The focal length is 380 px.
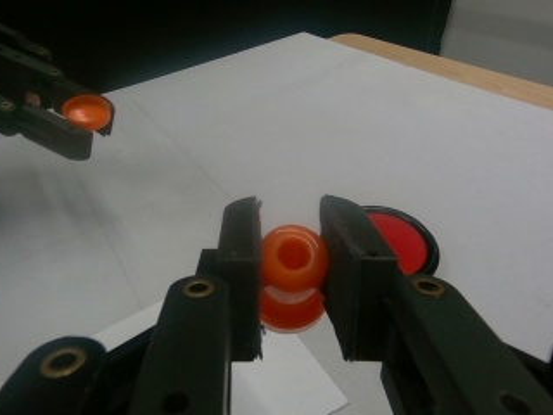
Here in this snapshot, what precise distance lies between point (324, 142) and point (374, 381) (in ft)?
0.704

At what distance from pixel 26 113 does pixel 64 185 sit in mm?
124

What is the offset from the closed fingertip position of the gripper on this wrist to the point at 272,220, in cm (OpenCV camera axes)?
(-0.6, 0.3, 15.6)

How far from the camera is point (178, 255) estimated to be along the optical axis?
248mm

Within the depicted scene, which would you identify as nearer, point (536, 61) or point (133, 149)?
point (133, 149)

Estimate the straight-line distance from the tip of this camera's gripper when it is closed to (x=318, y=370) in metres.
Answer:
0.104

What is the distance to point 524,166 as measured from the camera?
0.298 meters

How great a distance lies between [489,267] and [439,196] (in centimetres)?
6.8

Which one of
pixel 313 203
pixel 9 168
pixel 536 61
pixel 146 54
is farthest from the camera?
pixel 536 61

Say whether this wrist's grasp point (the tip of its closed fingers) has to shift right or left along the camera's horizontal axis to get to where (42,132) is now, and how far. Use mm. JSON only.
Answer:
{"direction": "left", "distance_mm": 137}

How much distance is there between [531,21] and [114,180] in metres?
1.554

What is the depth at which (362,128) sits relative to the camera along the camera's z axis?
356 millimetres

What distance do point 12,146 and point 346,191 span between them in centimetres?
34.0

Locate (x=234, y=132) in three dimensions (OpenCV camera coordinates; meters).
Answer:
(-0.042, -0.074, 0.366)

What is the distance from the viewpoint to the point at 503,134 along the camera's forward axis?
0.334m

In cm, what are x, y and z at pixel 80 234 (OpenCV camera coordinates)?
(-14.5, 2.0, 26.9)

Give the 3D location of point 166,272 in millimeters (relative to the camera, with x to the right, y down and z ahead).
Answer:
(-71, 42, 238)

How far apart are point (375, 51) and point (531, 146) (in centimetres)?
29.9

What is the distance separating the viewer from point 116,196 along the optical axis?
301 millimetres

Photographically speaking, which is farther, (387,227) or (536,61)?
(536,61)

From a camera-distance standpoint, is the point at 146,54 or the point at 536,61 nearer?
the point at 146,54

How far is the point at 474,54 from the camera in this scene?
1.519 m

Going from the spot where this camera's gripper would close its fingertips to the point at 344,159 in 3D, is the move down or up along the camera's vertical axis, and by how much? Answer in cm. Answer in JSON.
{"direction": "up", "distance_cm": 4.6}

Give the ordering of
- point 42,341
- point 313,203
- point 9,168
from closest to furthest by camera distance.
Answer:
1. point 42,341
2. point 313,203
3. point 9,168

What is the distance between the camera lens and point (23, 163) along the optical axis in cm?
34.7

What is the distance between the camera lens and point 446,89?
407mm

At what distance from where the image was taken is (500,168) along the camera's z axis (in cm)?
29.9
